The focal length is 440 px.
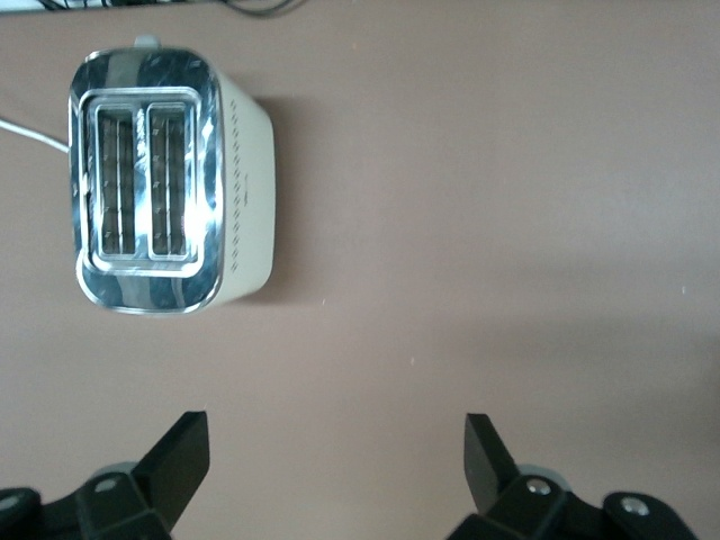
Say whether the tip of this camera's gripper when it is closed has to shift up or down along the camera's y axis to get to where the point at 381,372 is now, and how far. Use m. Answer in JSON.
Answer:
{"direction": "down", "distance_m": 0.066}

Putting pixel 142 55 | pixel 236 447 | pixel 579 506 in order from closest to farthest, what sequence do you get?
1. pixel 579 506
2. pixel 142 55
3. pixel 236 447

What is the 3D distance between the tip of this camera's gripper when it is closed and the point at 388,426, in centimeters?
43.5

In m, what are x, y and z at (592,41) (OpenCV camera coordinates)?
(0.273, -0.279, 0.515)

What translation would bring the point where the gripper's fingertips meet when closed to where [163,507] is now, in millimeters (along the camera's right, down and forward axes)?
(-44, 2, -46)

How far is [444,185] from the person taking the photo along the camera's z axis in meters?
0.544

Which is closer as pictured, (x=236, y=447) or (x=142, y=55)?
(x=142, y=55)

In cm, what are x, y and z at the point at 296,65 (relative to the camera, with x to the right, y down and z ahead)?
(-8.5, -26.6, 55.2)

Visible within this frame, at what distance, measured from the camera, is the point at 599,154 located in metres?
0.524

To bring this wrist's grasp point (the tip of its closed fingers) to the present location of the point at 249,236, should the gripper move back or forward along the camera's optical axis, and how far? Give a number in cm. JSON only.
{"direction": "forward", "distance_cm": 30.1}

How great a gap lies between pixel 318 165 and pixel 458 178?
0.177 metres

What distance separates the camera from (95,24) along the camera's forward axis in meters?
0.575

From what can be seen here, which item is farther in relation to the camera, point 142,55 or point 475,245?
point 475,245

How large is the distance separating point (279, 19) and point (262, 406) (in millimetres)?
506

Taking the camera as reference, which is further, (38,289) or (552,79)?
(38,289)

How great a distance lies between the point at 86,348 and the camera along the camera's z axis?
61.1 cm

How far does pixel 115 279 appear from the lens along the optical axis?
16.38 inches

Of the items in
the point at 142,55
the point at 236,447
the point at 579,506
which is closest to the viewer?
the point at 579,506

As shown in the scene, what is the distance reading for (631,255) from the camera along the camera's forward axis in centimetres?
52.9

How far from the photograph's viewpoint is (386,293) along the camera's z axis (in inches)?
22.10

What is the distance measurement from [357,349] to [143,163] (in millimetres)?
327

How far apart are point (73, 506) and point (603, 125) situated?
1.964 ft

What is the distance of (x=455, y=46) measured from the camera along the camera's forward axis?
0.531 meters

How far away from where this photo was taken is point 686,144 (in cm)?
51.3

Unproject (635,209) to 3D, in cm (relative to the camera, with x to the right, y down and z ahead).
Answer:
(32.9, -7.9, 52.4)

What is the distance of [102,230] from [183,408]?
0.293 m

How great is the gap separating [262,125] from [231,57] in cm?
13.6
